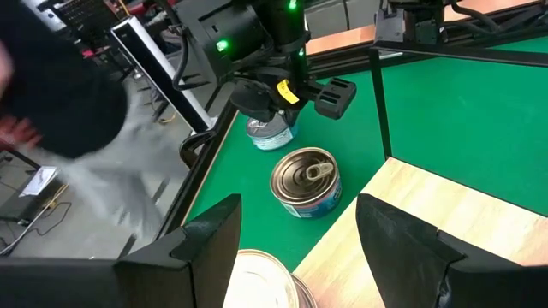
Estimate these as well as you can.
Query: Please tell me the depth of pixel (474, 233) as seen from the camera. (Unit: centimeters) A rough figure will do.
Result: I'd estimate 21 cm.
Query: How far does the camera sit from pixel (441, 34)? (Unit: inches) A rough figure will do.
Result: Estimated at 17 in.
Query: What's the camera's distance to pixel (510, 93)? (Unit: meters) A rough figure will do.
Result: That's 0.35 m.
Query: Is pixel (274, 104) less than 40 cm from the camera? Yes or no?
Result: Yes
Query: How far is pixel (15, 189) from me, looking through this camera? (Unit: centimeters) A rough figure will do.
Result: Somewhere near 228 cm.
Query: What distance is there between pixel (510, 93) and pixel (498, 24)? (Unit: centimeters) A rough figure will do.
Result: I get 16 cm.
